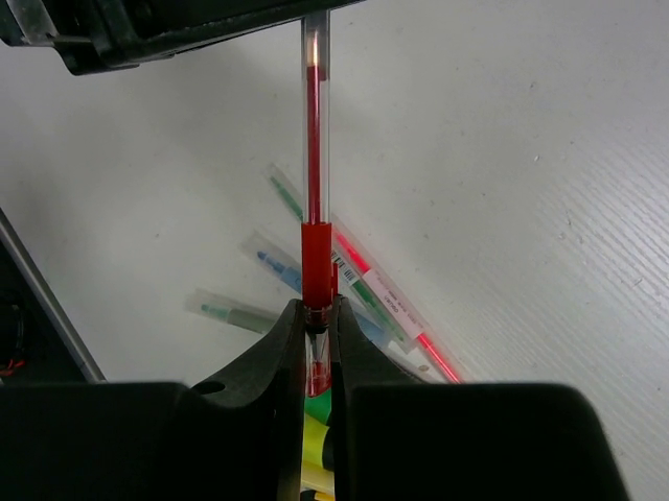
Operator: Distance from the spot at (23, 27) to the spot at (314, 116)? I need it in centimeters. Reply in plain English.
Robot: The Euclidean distance from the spot at (314, 116) to the spot at (23, 27) measures 7.8cm.
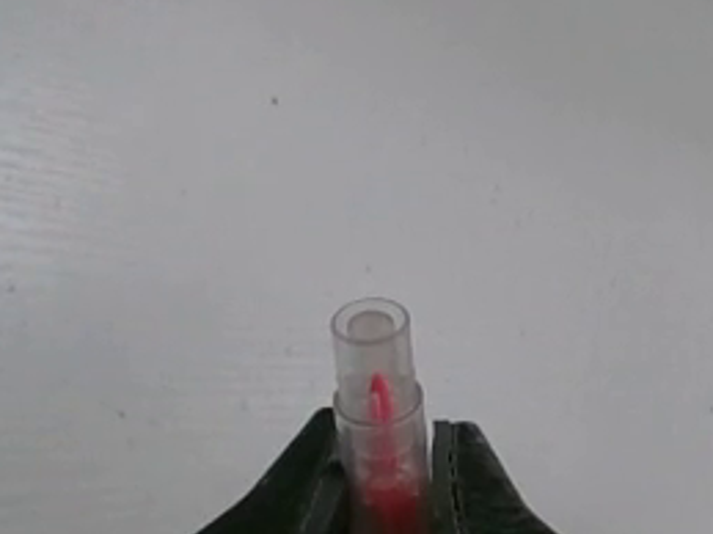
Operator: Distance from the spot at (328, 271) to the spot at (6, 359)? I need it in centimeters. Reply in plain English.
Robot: The Euclidean distance from the spot at (6, 359) to the spot at (328, 271) measures 12.1cm.
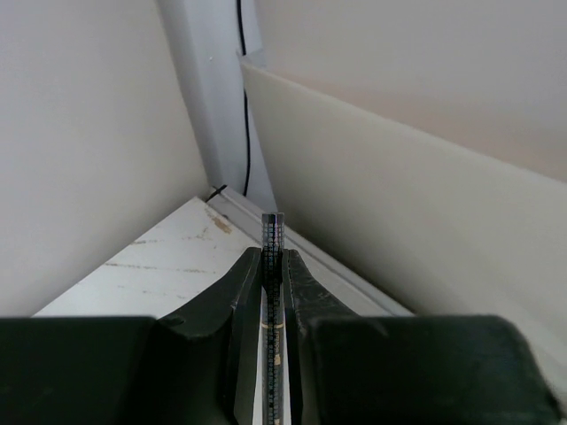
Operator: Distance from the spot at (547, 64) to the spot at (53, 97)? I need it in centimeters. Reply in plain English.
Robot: The Euclidean distance from the spot at (53, 97) to the spot at (547, 64) measures 34.0cm.
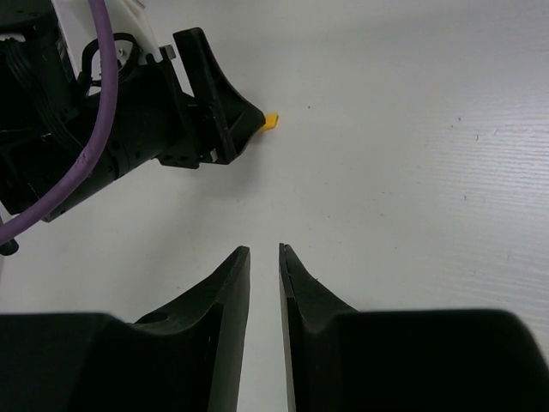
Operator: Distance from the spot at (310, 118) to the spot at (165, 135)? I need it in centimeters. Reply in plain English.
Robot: The Euclidean distance from the spot at (165, 135) to the spot at (310, 118) measures 13.5cm.
